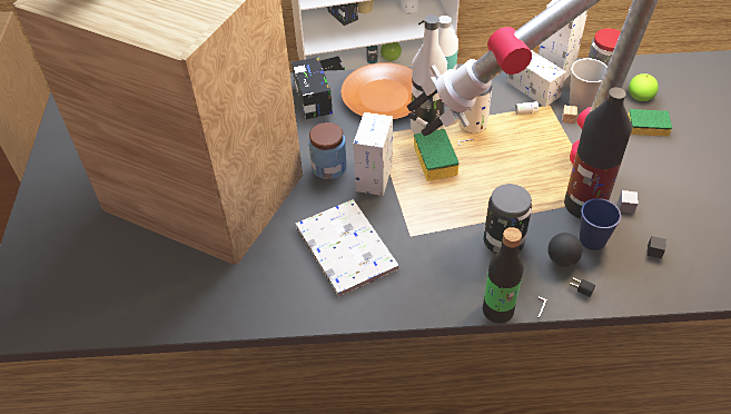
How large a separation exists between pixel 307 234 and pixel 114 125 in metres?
0.435

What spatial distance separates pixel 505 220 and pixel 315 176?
45.6 centimetres

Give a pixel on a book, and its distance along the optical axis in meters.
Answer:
(346, 247), 1.553 meters

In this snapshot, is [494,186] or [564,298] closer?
[564,298]

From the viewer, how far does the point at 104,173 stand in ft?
5.013

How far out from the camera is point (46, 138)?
5.905 ft

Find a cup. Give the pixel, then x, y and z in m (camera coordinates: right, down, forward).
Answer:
(601, 217), at (0.476, 0.021, 1.554)

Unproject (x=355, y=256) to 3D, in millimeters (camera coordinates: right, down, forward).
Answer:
(-20, 98, 1538)

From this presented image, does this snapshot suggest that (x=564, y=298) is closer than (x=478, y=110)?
Yes

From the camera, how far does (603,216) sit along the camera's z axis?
5.082ft

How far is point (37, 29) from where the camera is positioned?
50.13 inches

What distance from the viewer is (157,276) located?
1.538 meters

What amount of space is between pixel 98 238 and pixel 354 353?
882 millimetres

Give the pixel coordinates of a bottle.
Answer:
(423, 72)

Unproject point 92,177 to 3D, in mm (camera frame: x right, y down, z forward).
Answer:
(-551, -60, 1564)

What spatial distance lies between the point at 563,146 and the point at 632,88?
0.238 meters

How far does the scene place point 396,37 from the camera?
2.835 meters

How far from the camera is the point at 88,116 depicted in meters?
1.398

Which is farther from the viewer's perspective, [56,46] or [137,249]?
[137,249]

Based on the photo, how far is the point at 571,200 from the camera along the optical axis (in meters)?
1.591
